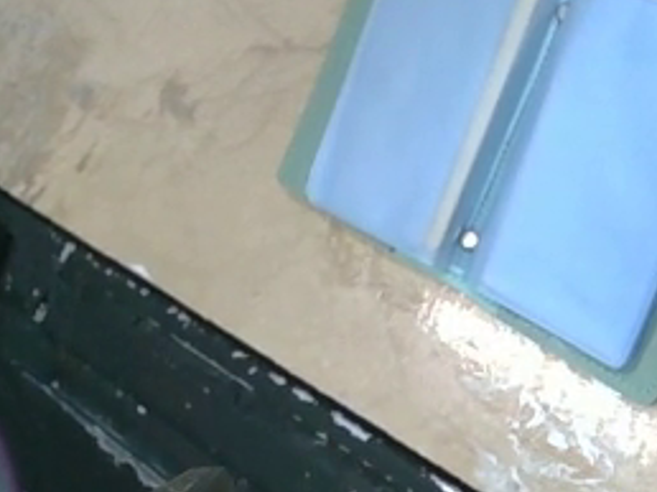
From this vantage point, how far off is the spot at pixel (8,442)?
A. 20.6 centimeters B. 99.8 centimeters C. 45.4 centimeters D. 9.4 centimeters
C. 45.4 centimeters
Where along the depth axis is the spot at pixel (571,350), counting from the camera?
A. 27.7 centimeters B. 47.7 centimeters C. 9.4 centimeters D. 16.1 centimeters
A. 27.7 centimeters
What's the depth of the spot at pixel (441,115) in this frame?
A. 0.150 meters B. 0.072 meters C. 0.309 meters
C. 0.309 meters
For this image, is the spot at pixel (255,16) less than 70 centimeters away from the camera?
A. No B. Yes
B. Yes
